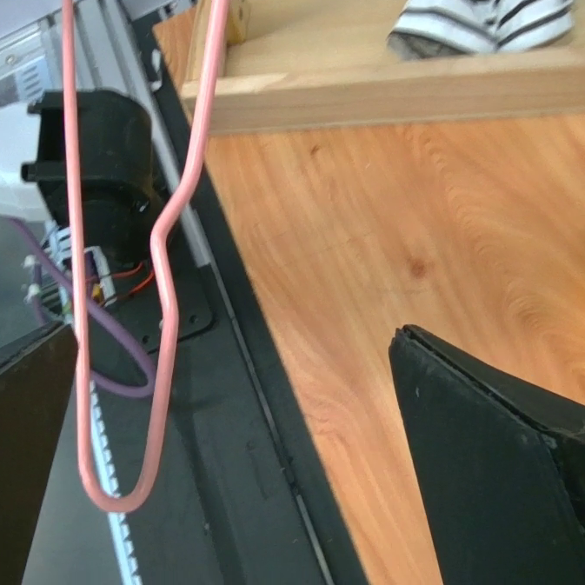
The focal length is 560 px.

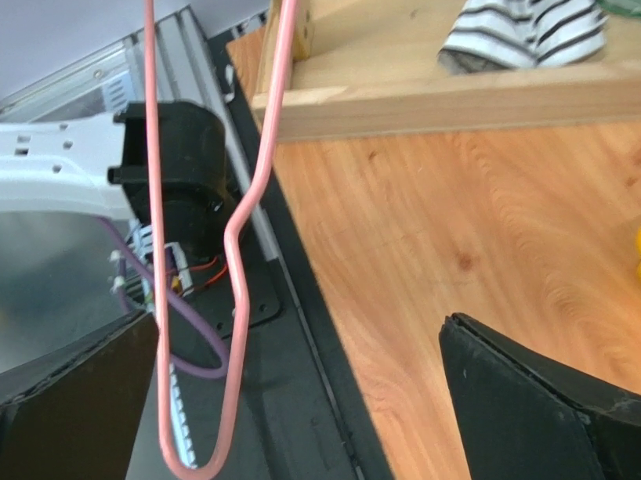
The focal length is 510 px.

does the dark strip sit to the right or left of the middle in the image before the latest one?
Right
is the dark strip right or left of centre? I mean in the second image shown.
Right
